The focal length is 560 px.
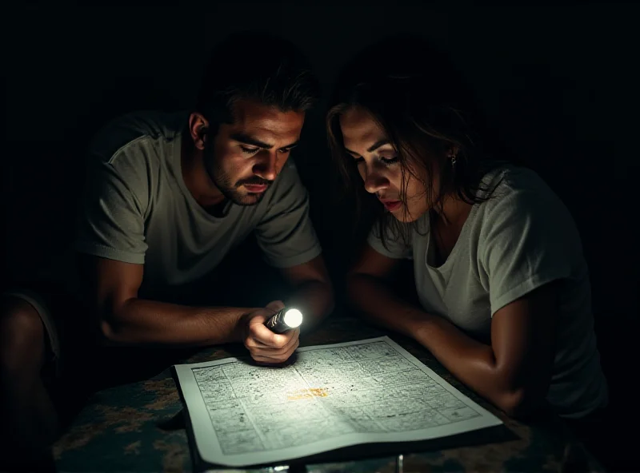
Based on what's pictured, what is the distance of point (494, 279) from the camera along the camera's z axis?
121 cm

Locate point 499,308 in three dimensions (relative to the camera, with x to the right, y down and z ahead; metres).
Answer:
(0.37, 0.15, 1.17)

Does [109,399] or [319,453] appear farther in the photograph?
[109,399]

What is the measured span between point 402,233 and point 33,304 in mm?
985

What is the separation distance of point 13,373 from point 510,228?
44.4 inches

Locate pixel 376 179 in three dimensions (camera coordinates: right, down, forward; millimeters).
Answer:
(138, -140, 1384)

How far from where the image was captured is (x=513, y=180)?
126cm

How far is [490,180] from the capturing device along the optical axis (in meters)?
1.31

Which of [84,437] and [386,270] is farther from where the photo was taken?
[386,270]

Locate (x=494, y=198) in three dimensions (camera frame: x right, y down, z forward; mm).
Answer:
(392, -86, 1273)

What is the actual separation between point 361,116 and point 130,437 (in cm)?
84

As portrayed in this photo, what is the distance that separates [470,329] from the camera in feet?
4.69

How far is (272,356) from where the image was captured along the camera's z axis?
4.16 feet

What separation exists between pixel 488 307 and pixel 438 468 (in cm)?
58

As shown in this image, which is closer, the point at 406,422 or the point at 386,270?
the point at 406,422

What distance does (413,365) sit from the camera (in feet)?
4.10

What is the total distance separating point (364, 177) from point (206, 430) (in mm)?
730

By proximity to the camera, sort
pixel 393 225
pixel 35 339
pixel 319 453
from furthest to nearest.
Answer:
pixel 393 225 > pixel 35 339 > pixel 319 453

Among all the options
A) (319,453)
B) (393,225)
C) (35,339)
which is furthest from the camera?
(393,225)

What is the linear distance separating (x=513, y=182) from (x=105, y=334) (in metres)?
1.05

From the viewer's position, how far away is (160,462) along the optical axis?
920 mm

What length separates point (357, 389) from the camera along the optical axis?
1.14m

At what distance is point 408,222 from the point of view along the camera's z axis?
1569 millimetres
